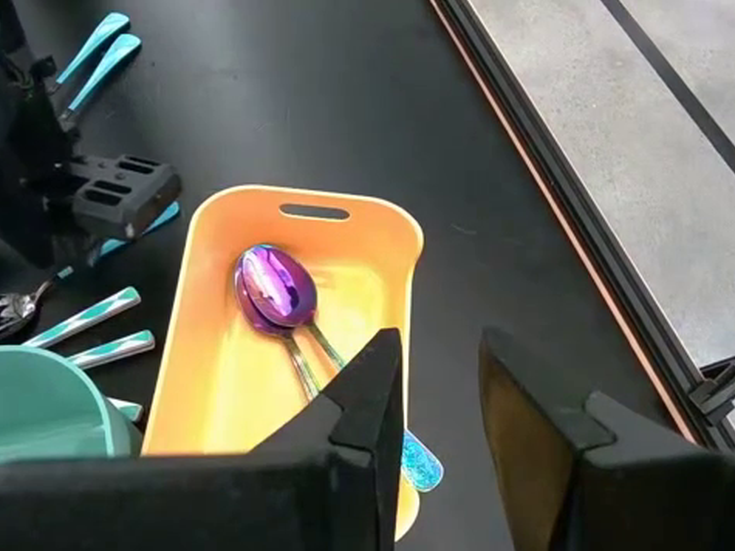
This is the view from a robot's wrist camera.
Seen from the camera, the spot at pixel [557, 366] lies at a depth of 37.4 cm.
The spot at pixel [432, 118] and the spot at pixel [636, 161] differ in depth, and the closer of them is the spot at pixel [432, 118].
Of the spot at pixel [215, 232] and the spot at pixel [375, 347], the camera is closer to the spot at pixel [375, 347].
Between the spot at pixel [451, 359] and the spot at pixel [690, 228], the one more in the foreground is the spot at pixel [451, 359].
